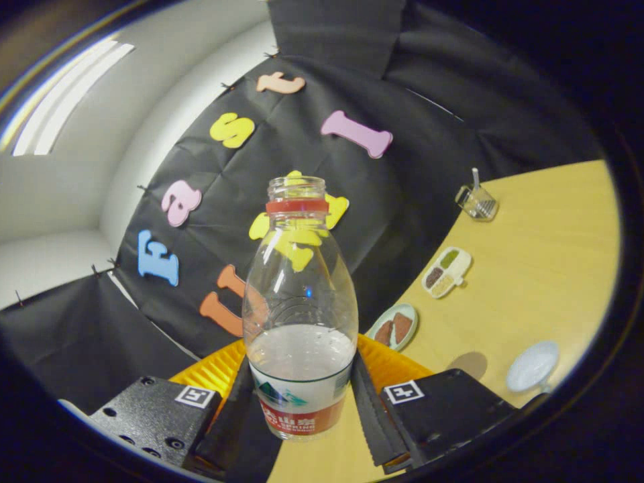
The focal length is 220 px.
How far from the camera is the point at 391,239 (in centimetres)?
78.0

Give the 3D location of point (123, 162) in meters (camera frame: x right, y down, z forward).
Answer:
(-1.485, -0.734, 1.051)

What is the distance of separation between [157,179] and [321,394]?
1.377 meters

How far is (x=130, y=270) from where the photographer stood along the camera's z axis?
923 millimetres

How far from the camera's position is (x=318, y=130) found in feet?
2.819

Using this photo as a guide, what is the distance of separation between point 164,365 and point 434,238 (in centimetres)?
129.1

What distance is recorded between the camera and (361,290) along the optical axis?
30.44 inches

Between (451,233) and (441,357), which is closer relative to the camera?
(441,357)

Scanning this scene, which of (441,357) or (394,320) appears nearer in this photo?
(441,357)

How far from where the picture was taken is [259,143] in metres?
0.898

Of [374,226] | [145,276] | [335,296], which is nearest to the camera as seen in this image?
[335,296]

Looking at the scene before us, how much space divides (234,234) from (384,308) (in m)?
0.688

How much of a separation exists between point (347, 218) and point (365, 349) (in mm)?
723

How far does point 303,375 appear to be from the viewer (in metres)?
0.082

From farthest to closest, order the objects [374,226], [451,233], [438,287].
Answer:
[374,226], [451,233], [438,287]

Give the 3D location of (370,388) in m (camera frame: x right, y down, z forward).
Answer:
(0.023, 0.070, 0.071)

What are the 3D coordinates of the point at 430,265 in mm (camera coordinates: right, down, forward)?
(308, 73, 567)

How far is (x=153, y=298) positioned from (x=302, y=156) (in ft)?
3.640

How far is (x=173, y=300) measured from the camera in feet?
2.881

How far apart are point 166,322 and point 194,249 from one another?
1.561 ft

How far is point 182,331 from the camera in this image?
2.723ft

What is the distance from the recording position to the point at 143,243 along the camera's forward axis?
3.046 ft

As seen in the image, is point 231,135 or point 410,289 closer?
point 410,289
